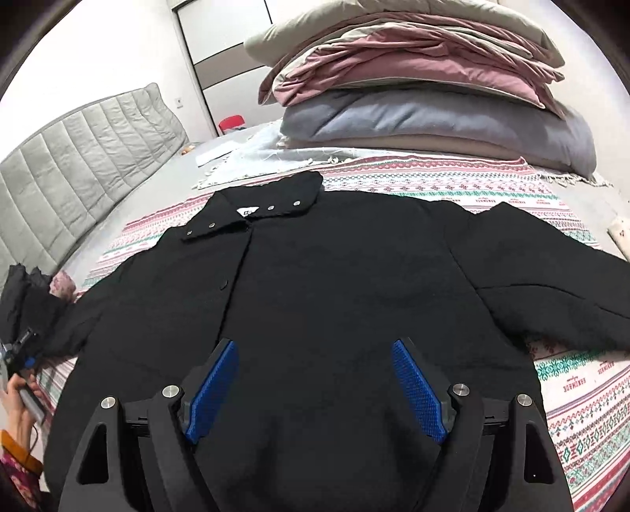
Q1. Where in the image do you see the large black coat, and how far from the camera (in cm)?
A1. (315, 283), 25.2 centimeters

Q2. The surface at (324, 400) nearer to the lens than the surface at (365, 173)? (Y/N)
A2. Y.

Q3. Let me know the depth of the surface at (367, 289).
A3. Roughly 23.1 centimeters from the viewpoint.

